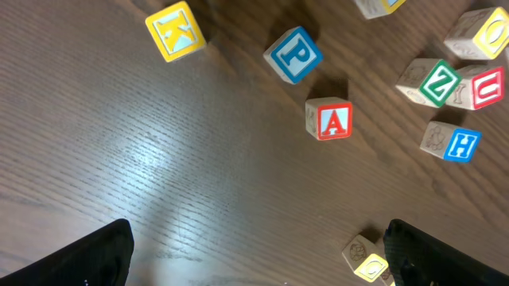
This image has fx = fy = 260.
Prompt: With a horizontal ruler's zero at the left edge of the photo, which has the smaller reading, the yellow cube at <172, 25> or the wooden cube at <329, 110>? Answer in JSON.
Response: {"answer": "the yellow cube"}

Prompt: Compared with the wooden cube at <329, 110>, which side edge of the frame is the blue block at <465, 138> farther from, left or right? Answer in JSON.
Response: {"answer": "left"}

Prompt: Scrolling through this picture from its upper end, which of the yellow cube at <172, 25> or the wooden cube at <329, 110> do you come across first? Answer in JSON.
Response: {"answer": "the yellow cube"}

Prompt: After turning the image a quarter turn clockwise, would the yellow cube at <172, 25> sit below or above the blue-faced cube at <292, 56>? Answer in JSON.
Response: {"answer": "above"}

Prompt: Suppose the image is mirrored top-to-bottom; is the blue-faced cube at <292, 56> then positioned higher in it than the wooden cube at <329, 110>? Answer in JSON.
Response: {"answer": "no"}

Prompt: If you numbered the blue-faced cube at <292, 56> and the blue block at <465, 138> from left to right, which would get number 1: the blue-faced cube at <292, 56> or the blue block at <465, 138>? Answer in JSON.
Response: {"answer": "the blue-faced cube"}

